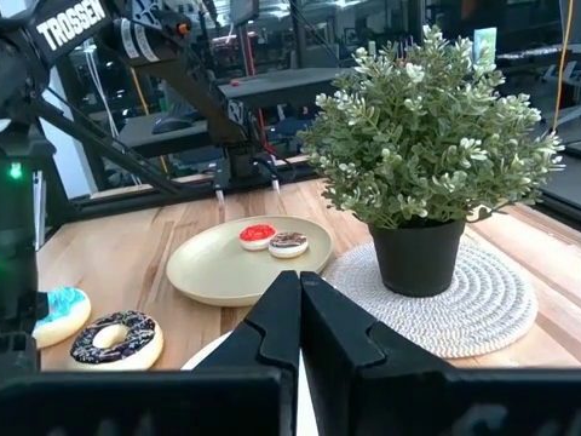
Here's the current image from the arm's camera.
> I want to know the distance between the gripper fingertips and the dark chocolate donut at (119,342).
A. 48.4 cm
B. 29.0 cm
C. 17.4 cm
B. 29.0 cm
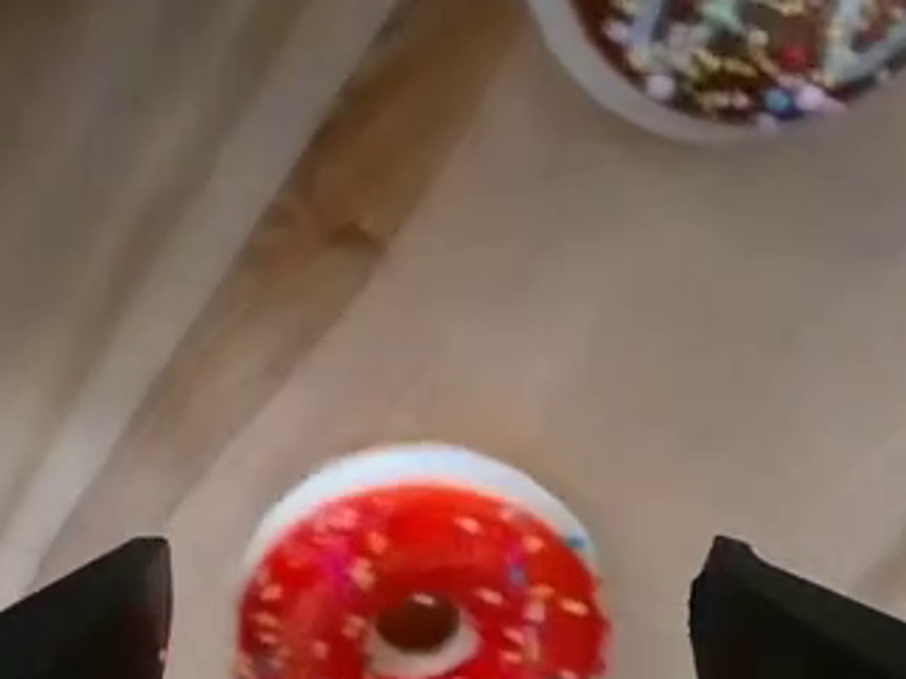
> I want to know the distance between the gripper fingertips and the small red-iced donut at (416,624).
1.0 cm
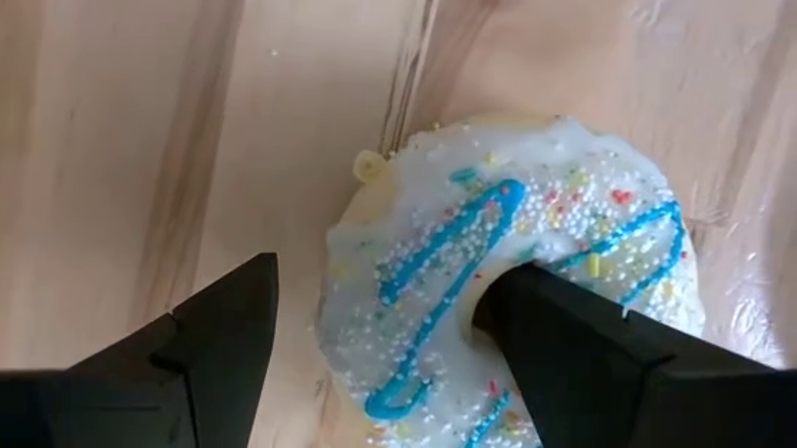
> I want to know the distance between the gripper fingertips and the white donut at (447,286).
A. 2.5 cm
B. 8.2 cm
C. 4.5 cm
A. 2.5 cm
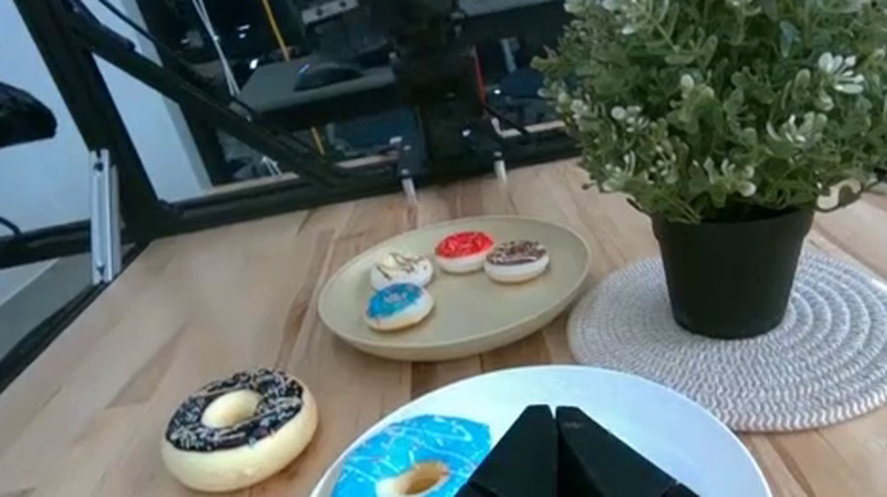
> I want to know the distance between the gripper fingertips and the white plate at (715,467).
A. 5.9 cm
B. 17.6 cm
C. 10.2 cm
B. 17.6 cm
